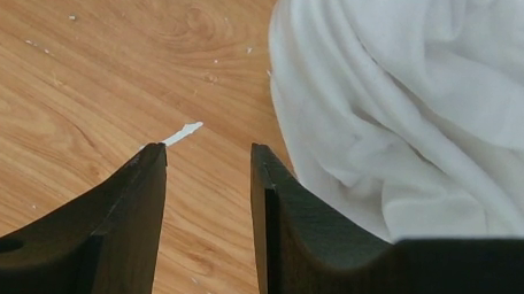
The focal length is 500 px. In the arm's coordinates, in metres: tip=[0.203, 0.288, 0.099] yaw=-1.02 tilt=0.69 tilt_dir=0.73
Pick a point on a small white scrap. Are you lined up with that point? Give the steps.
Small white scrap: pixel (189, 129)
Spot straight below the gripper: (240, 102)
Error right in the image ≈ -0.024 m
Error up in the image ≈ -0.014 m
Image right, in the arm's axes = (cos(yaw), sin(yaw)) = (cos(-1.02), sin(-1.02)) = (0.523, -0.852)
Image up, in the arm's axes = (-sin(yaw), cos(yaw)) = (0.852, 0.523)
Move = error right × image right + error up × image up = -0.024 × (0.523, -0.852) + (-0.014) × (0.852, 0.523) = (-0.024, 0.013) m
Target = tip + move = (0.203, 0.288) + (-0.024, 0.013) = (0.179, 0.301) m
Length of the move = √((-0.024)² + 0.013²) = 0.027 m
Lined up (within 0.02 m)? 0.027 ≥ 0.02, so no
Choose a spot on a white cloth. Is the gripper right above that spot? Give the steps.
White cloth: pixel (496, 20)
Spot straight below the gripper: (240, 102)
Error right in the image ≈ 0.100 m
Error up in the image ≈ 0.039 m
Image right, in the arm's axes = (cos(yaw), sin(yaw)) = (cos(-1.02), sin(-1.02)) = (0.523, -0.852)
Image up, in the arm's axes = (-sin(yaw), cos(yaw)) = (0.852, 0.523)
Move = error right × image right + error up × image up = 0.100 × (0.523, -0.852) + 0.039 × (0.852, 0.523) = (0.086, -0.065) m
Target = tip + move = (0.203, 0.288) + (0.086, -0.065) = (0.289, 0.223) m
Length of the move = √(0.086² + (-0.065)²) = 0.108 m
Lined up (within 0.02 m)? 0.108 ≥ 0.02, so no
